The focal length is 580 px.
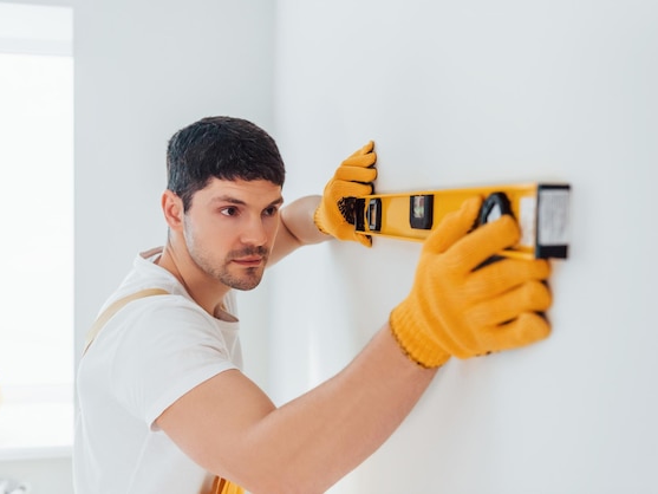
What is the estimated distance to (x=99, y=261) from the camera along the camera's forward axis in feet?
7.87

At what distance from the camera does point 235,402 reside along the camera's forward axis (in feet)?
2.86

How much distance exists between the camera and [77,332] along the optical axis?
2393mm

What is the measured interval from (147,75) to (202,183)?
51.9 inches

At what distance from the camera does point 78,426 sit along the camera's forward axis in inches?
53.6

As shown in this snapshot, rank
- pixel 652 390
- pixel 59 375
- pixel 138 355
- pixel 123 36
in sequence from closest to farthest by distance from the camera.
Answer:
pixel 652 390
pixel 138 355
pixel 123 36
pixel 59 375

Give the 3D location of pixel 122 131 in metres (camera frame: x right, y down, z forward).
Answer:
(-0.85, -0.47, 2.38)

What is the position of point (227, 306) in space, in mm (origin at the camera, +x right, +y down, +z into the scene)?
(-307, 180, 1750)

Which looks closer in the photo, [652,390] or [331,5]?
[652,390]

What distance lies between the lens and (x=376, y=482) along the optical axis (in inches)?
45.1

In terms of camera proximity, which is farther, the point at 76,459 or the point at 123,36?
the point at 123,36

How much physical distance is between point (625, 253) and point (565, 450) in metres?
0.22

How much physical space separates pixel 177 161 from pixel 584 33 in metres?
0.99

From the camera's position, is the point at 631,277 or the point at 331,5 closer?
the point at 631,277

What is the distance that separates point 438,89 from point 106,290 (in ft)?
6.37

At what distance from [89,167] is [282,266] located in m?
0.90

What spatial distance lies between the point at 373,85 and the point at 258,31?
1503mm

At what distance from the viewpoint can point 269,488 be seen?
81 centimetres

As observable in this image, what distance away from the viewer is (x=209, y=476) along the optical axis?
4.34 feet

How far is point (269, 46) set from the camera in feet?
8.11

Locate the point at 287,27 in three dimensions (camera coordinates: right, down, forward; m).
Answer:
(-0.15, -0.80, 2.09)

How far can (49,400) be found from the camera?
295 centimetres

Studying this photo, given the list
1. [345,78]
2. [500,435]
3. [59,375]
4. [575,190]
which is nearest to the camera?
[575,190]
